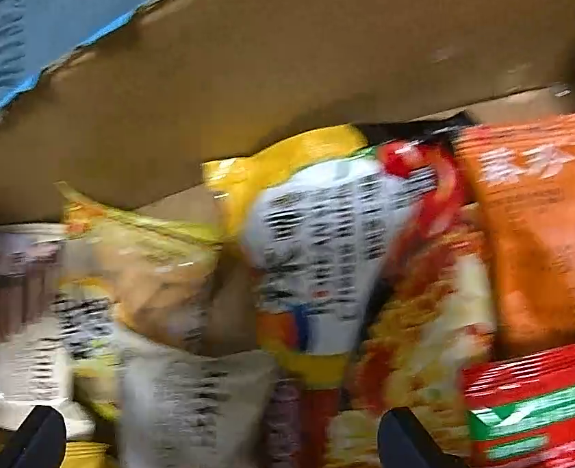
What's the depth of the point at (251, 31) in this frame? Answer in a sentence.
It's about 10.7 centimeters away.
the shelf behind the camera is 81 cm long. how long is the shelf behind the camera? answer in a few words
81 cm
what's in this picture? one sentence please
a blurry view of several colourful snack-style packets lying next to what looks like brown cardboard, with dark gripper tips at the bottom edge.
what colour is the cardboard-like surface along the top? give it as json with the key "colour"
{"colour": "brown"}
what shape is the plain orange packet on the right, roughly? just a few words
roughly rectangular
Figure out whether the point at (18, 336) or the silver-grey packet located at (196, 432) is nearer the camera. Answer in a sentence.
The silver-grey packet located at (196, 432) is closer to the camera.
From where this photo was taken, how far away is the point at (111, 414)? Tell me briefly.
Depth: 14.5 centimeters.
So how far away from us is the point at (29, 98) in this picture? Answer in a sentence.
The depth is 10.7 centimeters.
